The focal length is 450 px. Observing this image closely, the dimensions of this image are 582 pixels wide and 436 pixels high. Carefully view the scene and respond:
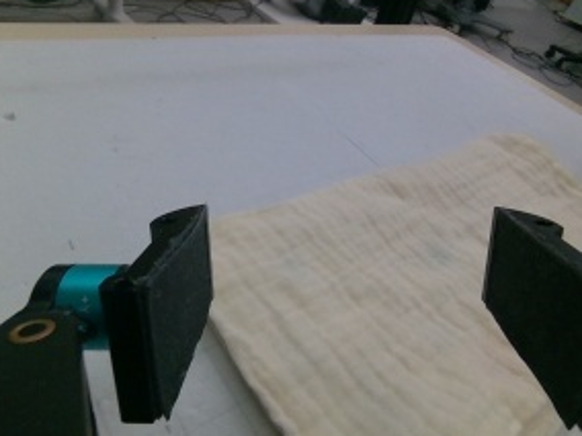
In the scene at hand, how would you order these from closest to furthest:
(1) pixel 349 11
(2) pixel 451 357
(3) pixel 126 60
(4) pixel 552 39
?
(2) pixel 451 357 → (3) pixel 126 60 → (1) pixel 349 11 → (4) pixel 552 39

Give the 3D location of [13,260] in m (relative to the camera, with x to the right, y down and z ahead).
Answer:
(-0.108, 0.017, 0.177)

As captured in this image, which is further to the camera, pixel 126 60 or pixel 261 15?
pixel 261 15

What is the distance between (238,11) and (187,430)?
2500 mm

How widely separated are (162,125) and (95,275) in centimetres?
20.4

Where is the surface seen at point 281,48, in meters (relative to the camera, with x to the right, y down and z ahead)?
(-0.008, -0.155, 0.404)

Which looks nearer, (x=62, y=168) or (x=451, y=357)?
(x=451, y=357)

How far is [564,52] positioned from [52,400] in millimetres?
3806

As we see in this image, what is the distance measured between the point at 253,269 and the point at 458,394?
10.1 centimetres

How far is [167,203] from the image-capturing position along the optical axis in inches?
8.68

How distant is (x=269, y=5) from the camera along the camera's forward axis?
2.415 metres

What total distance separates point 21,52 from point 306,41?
9.59 inches

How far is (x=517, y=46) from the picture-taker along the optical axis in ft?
10.533

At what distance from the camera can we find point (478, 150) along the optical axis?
1.124 feet

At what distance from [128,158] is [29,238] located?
6.9 centimetres

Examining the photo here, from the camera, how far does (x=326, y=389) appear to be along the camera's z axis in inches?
6.57

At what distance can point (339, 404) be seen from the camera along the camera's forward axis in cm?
16.4

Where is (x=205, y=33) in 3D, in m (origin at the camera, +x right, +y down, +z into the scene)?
(-0.073, -0.160, 0.386)

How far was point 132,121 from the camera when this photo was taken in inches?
10.42

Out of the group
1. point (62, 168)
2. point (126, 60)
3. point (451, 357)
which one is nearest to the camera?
point (451, 357)

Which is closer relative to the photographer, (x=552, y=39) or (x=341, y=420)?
(x=341, y=420)

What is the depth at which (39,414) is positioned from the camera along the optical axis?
5.1cm

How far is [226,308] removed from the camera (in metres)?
0.184
